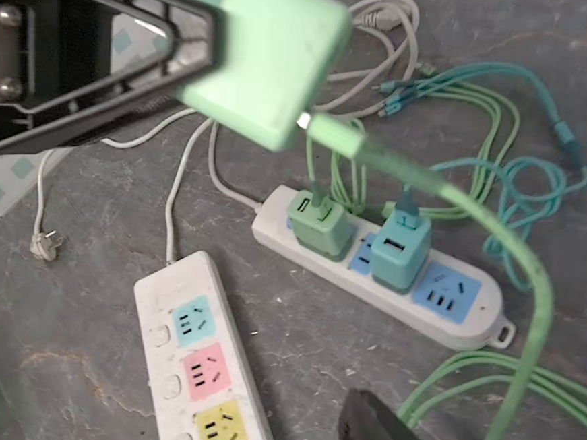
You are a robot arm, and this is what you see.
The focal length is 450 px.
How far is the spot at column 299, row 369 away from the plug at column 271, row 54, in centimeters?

approximately 30.4cm

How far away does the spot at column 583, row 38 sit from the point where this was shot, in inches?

approximately 19.4in

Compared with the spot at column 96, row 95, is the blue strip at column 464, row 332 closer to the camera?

no

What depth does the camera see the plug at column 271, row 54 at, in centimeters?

approximately 12.1cm

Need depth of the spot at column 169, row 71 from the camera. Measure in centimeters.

approximately 12.1cm

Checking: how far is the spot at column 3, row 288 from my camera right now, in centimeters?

approximately 48.9cm

